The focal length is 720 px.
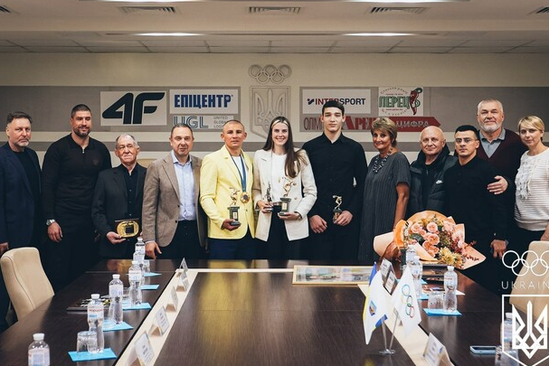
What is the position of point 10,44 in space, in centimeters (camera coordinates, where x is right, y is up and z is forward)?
(-324, 170, 885)

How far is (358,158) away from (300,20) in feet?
7.89

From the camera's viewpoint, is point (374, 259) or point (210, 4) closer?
point (374, 259)

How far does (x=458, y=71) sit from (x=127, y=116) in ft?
14.4

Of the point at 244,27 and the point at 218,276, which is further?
the point at 244,27

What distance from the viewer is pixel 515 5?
7.24m

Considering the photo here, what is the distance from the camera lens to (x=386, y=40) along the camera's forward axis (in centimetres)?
853

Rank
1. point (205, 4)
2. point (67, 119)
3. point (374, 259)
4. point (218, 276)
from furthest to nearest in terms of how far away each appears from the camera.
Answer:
1. point (67, 119)
2. point (205, 4)
3. point (374, 259)
4. point (218, 276)

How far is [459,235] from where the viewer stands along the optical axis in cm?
423

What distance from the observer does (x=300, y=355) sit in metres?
2.60

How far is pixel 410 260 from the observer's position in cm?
388

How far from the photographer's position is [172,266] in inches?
187

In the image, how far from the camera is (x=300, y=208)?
5.91 metres

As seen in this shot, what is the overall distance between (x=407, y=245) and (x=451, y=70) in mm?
5775

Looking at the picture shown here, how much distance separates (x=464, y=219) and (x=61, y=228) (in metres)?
3.32

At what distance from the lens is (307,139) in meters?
9.55

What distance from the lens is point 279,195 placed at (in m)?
5.94

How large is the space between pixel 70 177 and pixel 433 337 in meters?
4.35

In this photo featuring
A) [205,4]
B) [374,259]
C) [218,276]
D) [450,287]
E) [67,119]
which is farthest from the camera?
[67,119]

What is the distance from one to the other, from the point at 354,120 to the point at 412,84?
2.98ft

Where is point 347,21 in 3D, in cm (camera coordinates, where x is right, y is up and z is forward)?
(81, 179, 801)

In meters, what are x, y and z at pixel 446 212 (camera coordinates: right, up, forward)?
(1.30, -0.23, 5.47)

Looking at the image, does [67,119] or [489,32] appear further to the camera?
[67,119]
